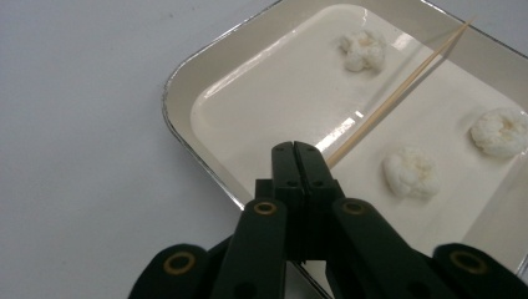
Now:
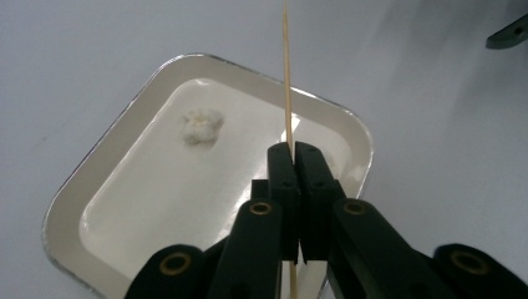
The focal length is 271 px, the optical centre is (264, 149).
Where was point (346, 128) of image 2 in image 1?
out of view
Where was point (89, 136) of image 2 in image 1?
[219, 26]
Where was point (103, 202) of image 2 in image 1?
[224, 93]
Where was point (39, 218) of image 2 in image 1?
[147, 88]
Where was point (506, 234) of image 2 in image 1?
out of view
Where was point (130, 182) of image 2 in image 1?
[258, 82]
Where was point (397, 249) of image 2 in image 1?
on the gripper
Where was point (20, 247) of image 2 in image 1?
[122, 109]
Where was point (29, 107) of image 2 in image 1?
out of view
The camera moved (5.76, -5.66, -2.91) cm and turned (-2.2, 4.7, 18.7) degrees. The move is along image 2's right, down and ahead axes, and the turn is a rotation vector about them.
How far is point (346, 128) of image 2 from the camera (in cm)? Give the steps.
Match in image 1: out of view, so can't triangulate
Estimated depth ≈ 17.0 cm
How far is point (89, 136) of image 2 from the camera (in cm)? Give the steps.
Match in image 1: (219, 26)
Lens distortion: small
Without the rotation = (219, 26) rotated by (2.2, -4.7, -18.7) degrees = (155, 36)
Shift in y = 36 - 136 = -100 px
Pixels from centre = 36 - 149 = -113 px
Depth = (focal length × move down - pixels from centre × move ahead) / shift = (271 × (-5.66) - (-113) × (-2.91)) / (-100) = (-1533.86 - 328.83) / (-100) = -1862.69 / (-100) = 18.6 cm
